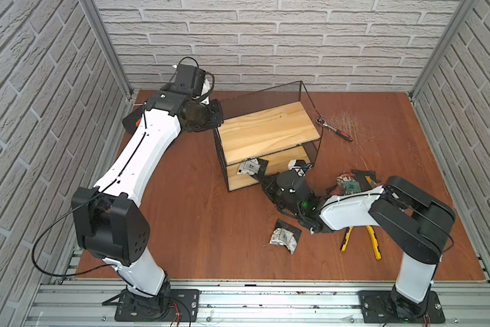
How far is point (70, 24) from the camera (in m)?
0.887
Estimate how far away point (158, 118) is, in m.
0.554
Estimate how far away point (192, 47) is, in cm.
110.3
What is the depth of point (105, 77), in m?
1.110
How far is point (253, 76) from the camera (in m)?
1.212
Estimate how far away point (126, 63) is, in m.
1.163
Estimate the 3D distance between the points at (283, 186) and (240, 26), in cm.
59.2
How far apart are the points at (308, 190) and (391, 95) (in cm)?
71.3
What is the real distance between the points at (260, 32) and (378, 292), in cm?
86.6
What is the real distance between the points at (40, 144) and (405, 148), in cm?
111.5
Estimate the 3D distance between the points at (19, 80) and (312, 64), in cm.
90.2
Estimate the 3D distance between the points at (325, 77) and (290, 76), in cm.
14.2
